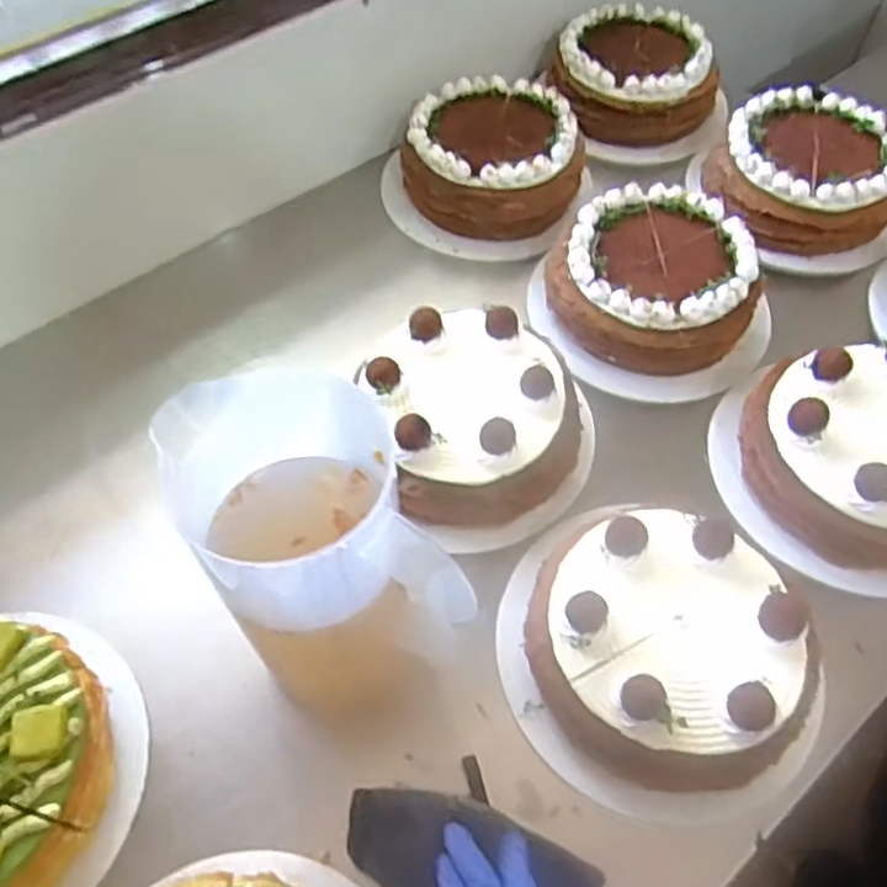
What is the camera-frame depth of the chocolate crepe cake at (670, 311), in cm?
67.0
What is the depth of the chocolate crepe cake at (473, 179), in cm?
75.4
